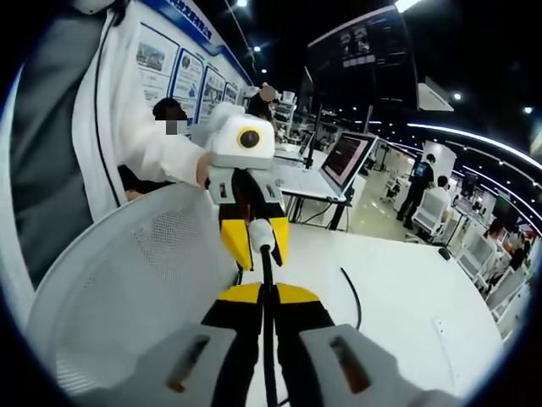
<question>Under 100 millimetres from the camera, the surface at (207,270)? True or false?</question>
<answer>False</answer>
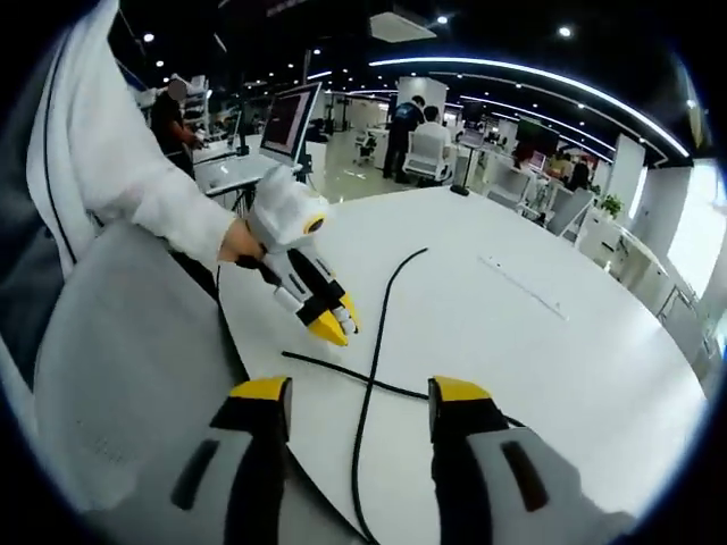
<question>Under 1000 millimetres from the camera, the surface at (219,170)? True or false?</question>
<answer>True</answer>
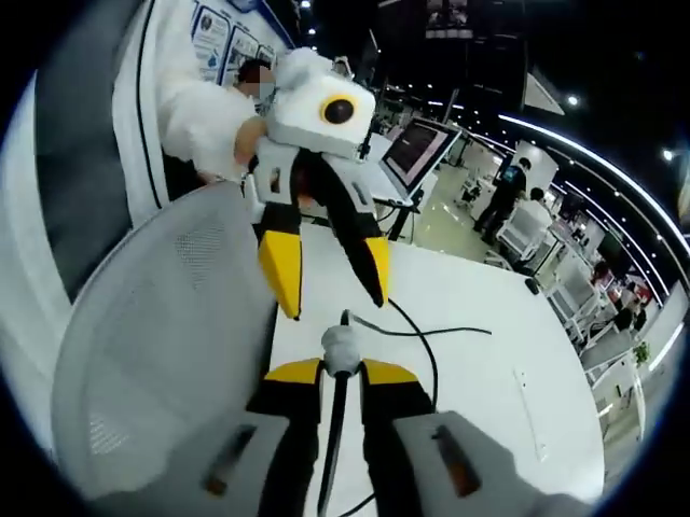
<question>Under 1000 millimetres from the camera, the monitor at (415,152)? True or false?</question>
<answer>True</answer>
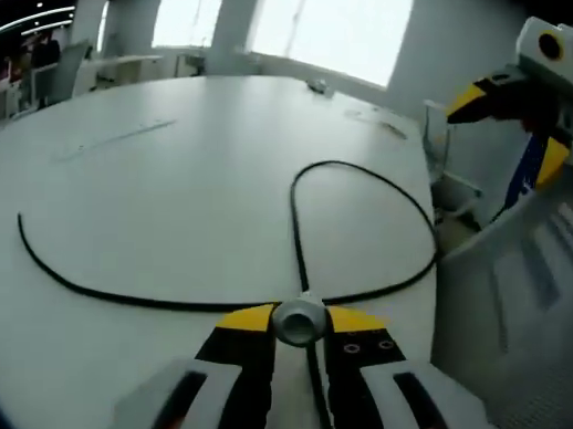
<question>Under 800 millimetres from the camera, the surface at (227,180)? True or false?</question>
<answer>True</answer>
